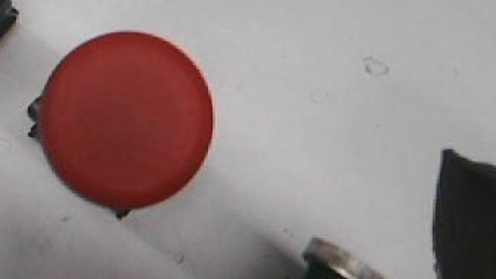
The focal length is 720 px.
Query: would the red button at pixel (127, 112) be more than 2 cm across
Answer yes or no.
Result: Yes.
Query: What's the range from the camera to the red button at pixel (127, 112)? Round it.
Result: 0.16 m.
